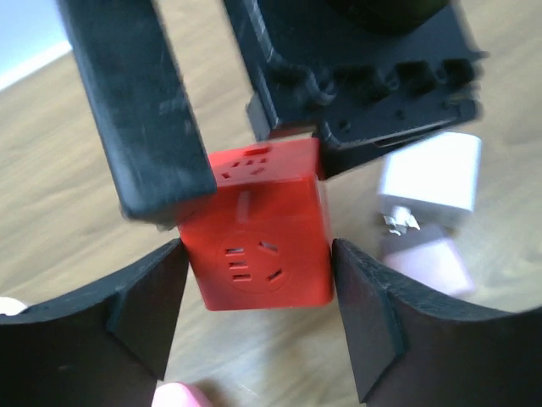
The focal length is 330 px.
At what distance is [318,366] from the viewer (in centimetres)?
20.3

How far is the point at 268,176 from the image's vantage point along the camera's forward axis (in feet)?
0.402

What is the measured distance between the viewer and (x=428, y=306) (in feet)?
0.238

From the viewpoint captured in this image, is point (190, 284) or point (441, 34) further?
point (190, 284)

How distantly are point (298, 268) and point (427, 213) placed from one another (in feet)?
0.409

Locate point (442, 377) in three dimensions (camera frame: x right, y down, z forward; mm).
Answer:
(30, 30, 57)

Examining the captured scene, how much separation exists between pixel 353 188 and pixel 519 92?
0.496 ft

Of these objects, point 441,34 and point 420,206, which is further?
point 420,206

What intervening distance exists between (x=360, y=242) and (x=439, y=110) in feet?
0.496

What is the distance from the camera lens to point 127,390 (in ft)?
0.288

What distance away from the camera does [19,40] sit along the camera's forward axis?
1.438 ft

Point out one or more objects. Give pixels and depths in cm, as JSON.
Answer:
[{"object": "white plug", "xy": [433, 173], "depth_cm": 20.8}, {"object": "mauve cube", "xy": [423, 264], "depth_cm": 19.1}]

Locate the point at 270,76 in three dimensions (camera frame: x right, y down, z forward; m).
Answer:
(-0.001, -0.026, 0.065)

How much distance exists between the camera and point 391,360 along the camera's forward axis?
0.246 feet

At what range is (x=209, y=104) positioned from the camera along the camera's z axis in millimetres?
330

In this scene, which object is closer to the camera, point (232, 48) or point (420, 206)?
point (420, 206)

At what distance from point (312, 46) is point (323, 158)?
10.7 centimetres

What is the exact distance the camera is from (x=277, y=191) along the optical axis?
0.120m
